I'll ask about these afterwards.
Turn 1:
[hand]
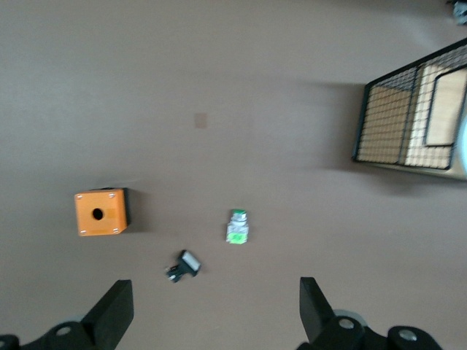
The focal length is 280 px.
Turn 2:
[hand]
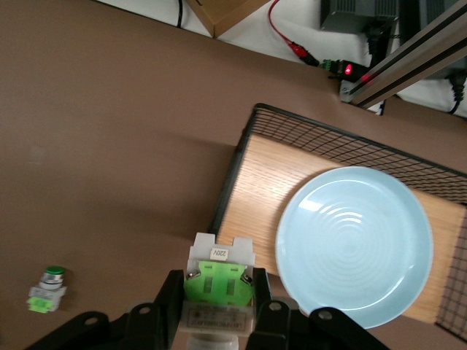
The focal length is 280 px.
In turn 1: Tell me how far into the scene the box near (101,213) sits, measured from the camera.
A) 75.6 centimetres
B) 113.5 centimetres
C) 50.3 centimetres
C

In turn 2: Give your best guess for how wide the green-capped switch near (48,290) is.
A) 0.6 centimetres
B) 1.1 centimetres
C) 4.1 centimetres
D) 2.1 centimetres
C

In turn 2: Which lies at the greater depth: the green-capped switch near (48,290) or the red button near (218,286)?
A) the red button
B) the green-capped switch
B

